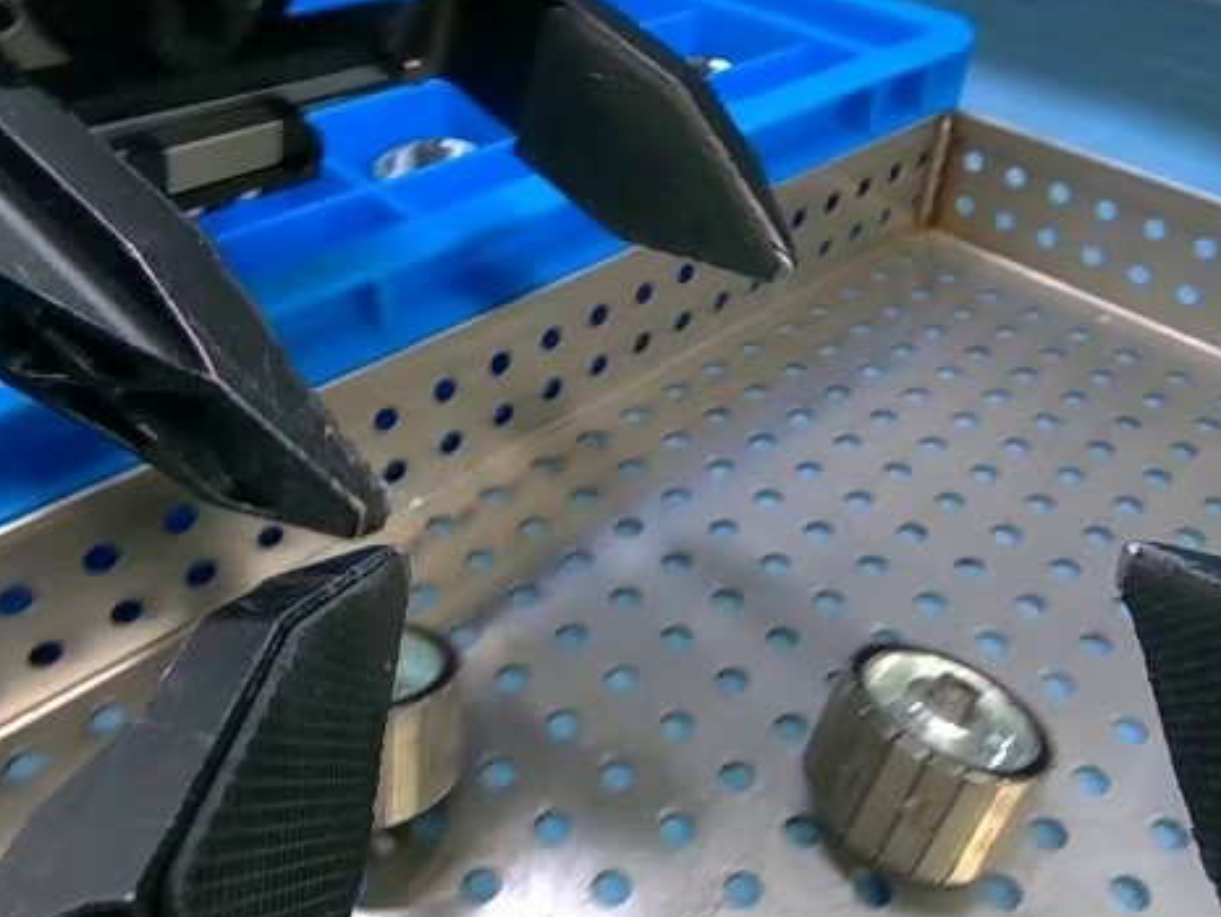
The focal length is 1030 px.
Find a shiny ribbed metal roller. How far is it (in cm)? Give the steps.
Pixel: (926, 753)
Edge pixels: (826, 705), (1010, 820)
Apparent size = √((1010 − 826)² + (820 − 705)²) = 217 px
True size ≈ 3.2 cm
Distance = focal length × true size ÷ apparent size = 1030 × 3.2 ÷ 217 = 15.2 cm
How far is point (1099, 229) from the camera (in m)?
0.300
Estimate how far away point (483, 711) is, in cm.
19.2
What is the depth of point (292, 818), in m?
0.070
